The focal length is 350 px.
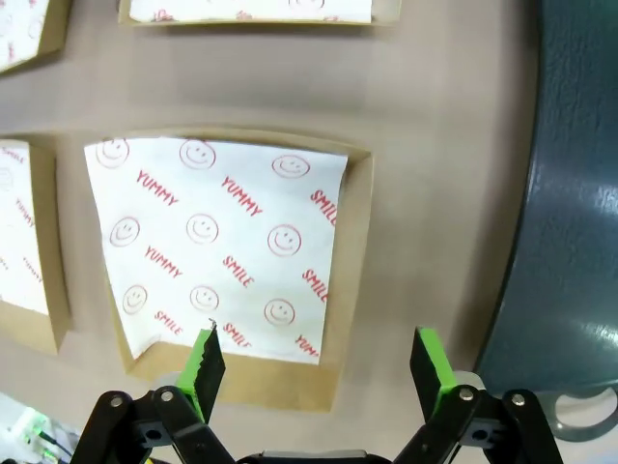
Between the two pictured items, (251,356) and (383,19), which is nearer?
(383,19)

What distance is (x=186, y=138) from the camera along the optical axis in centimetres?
15.2

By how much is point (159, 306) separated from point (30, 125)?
15.5 centimetres

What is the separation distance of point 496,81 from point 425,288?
0.122 metres

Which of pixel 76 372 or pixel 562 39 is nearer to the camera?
pixel 562 39

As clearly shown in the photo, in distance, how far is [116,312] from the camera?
17.8 centimetres

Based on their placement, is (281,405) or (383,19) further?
(281,405)

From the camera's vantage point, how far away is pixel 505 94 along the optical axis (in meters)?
0.156

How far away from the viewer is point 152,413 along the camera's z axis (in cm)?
9.2

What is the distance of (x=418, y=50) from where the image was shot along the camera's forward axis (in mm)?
153

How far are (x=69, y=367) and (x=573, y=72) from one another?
41.4 centimetres

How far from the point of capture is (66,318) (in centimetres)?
20.5

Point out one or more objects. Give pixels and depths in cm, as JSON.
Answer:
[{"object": "paper-lined box", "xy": [227, 262], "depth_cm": 19.2}]

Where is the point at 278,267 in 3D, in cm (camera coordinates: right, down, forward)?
(-1.7, 1.5, 19.2)

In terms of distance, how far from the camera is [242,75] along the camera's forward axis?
16.2 cm

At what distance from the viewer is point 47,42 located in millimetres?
140

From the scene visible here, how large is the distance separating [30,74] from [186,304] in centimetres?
19.3

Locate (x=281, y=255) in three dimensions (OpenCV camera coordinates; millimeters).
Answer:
(-15, 9, 190)
